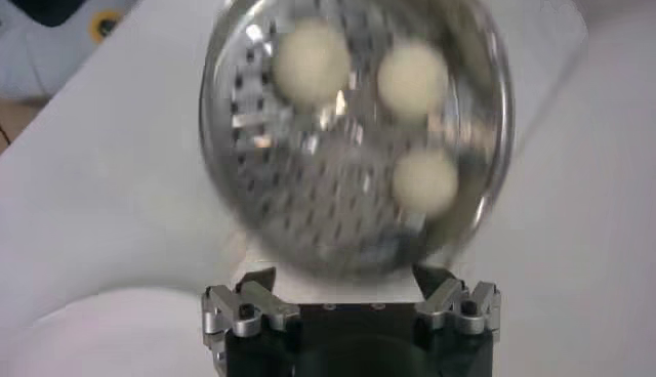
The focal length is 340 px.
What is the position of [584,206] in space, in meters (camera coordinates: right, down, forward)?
(0.383, 0.017, 0.503)

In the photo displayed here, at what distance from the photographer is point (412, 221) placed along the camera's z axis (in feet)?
1.193

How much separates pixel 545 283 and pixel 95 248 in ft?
2.012

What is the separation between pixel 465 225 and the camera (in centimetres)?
34.7

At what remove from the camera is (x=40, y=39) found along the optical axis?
77.2cm

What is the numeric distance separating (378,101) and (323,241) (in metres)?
0.154

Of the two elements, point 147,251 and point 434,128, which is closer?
point 434,128

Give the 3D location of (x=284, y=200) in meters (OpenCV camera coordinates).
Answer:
(-0.046, 0.005, 0.335)

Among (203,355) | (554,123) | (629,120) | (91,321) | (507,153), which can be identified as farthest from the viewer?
(554,123)

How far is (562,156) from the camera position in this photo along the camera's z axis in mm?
572

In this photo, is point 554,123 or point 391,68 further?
point 554,123

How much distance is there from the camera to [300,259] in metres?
0.320

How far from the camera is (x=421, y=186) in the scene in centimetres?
33.1

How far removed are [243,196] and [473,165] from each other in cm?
24.0

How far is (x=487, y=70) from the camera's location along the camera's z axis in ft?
1.106

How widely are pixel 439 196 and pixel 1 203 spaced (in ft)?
1.543

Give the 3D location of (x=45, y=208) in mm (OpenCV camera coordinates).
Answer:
(-326, 16, 381)

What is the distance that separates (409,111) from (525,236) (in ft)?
1.147

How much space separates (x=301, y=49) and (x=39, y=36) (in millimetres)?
842

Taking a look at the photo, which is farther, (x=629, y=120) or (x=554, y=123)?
(x=554, y=123)

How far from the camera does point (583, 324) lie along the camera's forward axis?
49.8cm

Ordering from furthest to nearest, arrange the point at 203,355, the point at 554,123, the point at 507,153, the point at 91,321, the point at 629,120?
the point at 554,123 → the point at 629,120 → the point at 203,355 → the point at 91,321 → the point at 507,153

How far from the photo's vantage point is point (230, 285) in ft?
1.513
